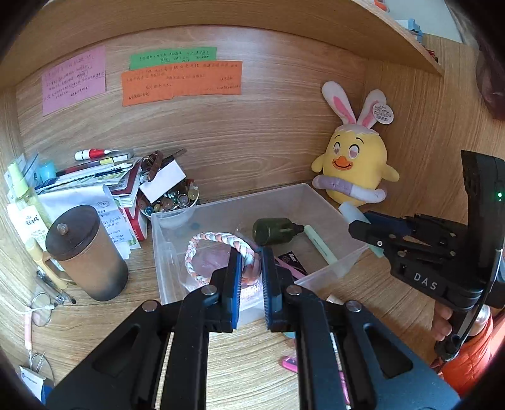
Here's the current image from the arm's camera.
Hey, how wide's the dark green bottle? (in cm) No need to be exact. approximately 4 centimeters
